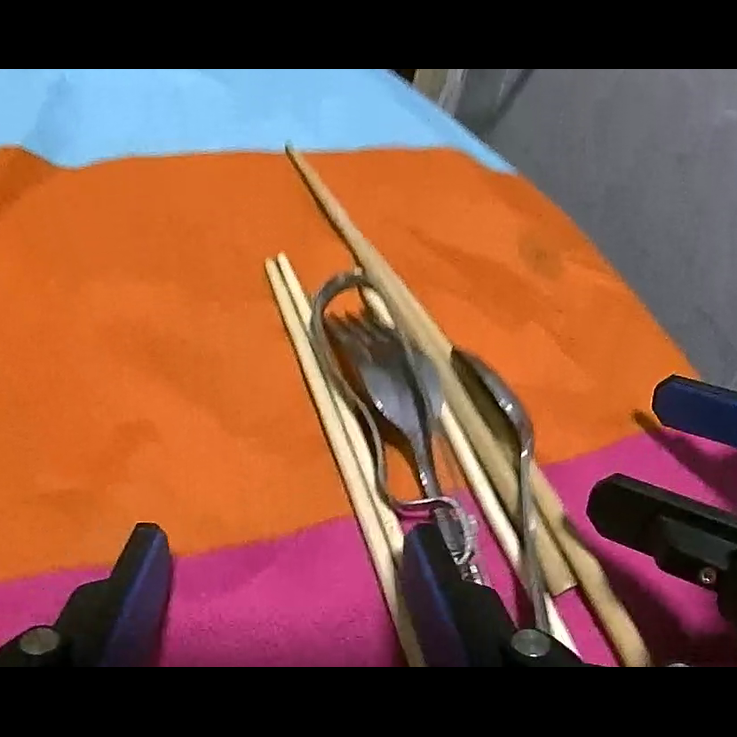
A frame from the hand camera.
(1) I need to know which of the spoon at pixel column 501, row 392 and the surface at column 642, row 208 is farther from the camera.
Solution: surface at column 642, row 208
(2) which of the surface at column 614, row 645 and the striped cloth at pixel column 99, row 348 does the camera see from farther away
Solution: striped cloth at pixel column 99, row 348
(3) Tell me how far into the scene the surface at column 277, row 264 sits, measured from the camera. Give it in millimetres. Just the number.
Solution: 202
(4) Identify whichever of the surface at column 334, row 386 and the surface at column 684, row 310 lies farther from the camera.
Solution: surface at column 684, row 310
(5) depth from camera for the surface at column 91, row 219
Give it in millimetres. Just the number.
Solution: 191
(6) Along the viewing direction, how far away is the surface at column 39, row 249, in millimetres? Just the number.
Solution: 172
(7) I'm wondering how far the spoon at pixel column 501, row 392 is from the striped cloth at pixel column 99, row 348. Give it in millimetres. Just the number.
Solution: 127
